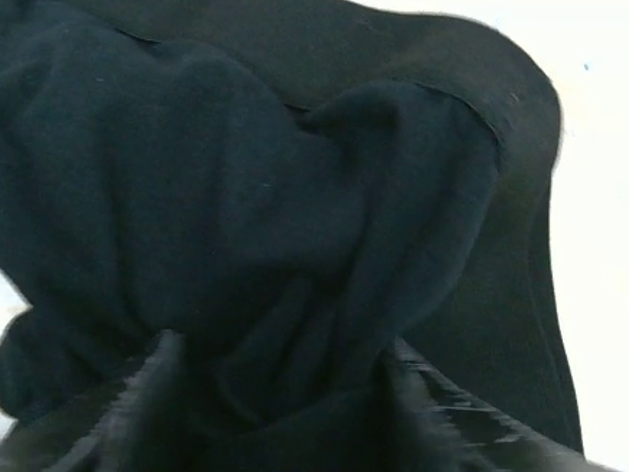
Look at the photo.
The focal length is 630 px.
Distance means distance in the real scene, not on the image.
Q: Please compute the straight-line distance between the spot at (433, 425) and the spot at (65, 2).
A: Somewhere around 13.8cm.
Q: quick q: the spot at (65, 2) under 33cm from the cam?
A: Yes
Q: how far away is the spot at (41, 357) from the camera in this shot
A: Roughly 14.3cm from the viewpoint.
